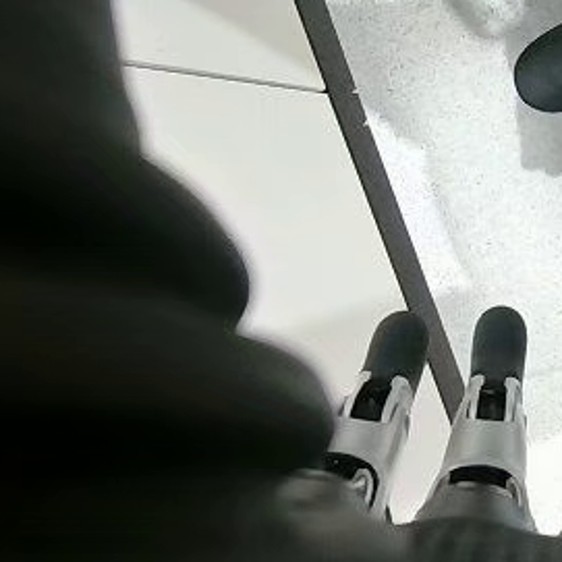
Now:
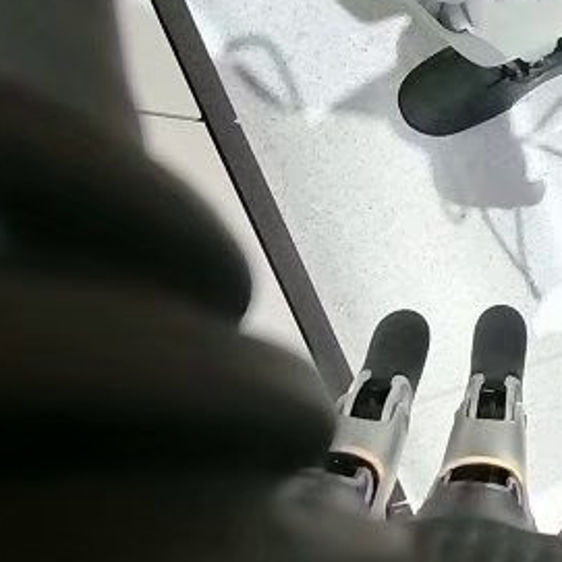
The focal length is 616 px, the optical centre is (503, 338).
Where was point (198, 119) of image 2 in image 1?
[319, 89]
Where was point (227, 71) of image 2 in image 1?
[348, 41]
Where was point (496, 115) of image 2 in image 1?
out of view
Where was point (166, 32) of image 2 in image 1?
[295, 2]
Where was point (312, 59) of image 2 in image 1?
[431, 29]
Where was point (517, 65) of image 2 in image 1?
out of view
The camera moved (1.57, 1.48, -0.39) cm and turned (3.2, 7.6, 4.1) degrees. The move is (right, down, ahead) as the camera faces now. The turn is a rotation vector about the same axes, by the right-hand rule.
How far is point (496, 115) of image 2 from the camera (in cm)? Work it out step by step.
In image 1: out of view, so can't triangulate
Depth by eye ~ 54.6 cm
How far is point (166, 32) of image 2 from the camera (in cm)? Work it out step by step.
In image 1: (295, 2)
Lens distortion: small
Corrected for the turn = (295, 2) rotated by (-3.2, -7.6, -4.1) degrees = (183, 46)
Parallax in x = 183 - 166 = 17 px
Pixels from centre = 183 - 503 = -320 px
Depth = (focal length * move right - pixels from centre * move ahead) / parallax = (616 * 1.57 - (-320) * (-0.39)) / 17 = (967.12 - 124.8) / 17 = 842.32 / 17 = 49.5 cm
